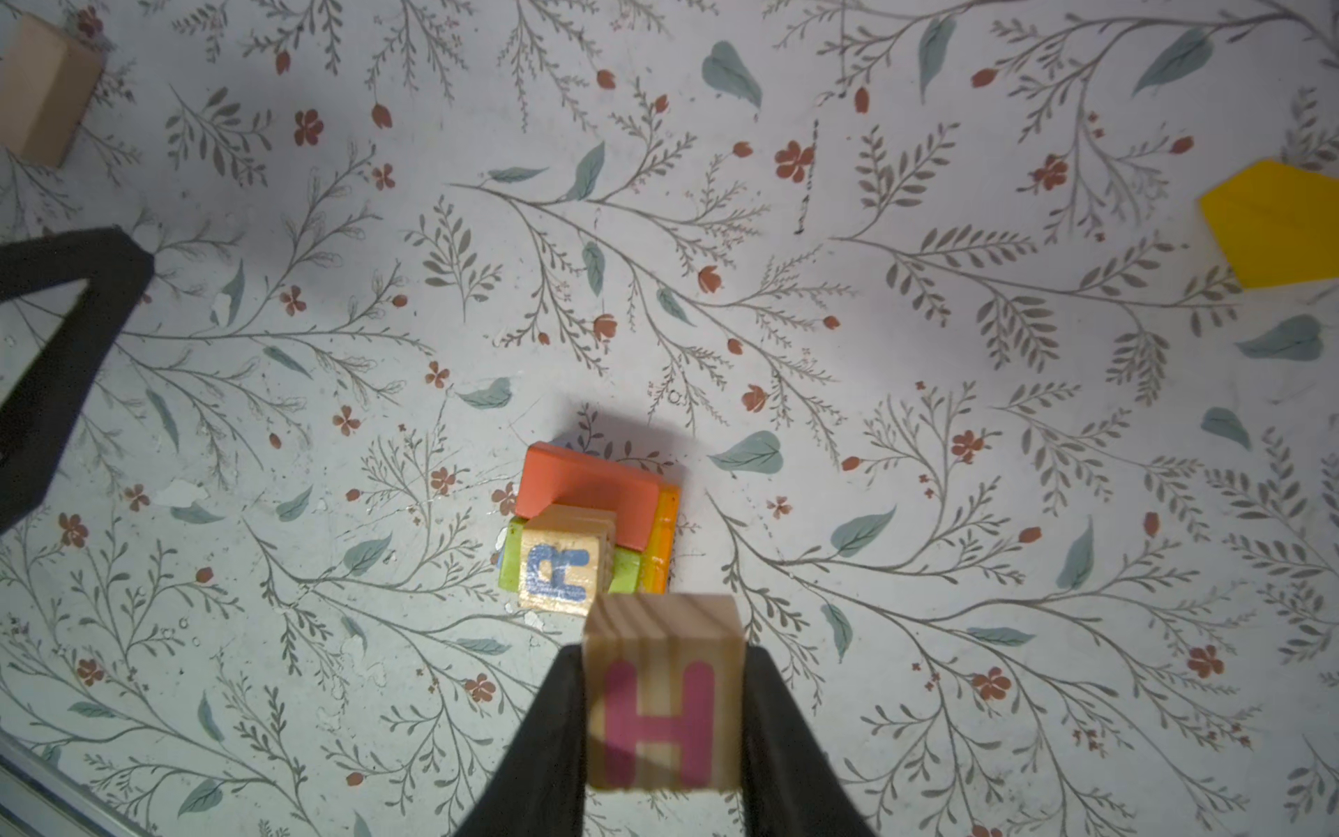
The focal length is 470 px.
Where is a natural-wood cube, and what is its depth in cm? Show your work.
Position in the image: (662, 646)
Endpoints: (586, 691), (742, 691)
Span in the image = 742 - 586 = 156 px
Actual span ≈ 2.7 cm
Depth = focal length × actual span / span in the image = 470 × 2.7 / 156 = 8.1 cm
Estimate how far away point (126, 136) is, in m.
0.240
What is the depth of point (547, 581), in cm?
17.4
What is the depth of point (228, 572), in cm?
25.4
